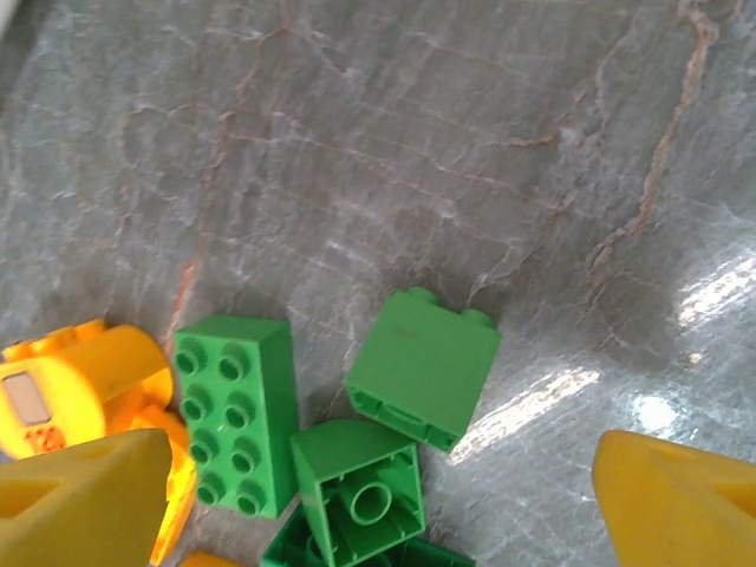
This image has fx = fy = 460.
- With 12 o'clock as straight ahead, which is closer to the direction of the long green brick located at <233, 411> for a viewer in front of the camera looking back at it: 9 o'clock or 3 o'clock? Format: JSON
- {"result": "3 o'clock"}
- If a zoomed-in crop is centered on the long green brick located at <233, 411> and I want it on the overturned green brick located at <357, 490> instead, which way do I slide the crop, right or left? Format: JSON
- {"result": "right"}
